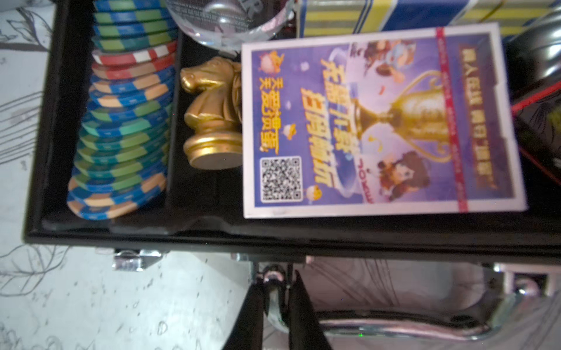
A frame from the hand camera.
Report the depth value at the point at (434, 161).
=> About 0.066 m.
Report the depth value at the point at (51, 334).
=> About 0.108 m.
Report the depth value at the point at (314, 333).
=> About 0.061 m.
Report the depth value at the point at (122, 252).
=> About 0.080 m.
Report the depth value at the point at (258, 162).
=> About 0.068 m.
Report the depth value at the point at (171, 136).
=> About 0.093 m.
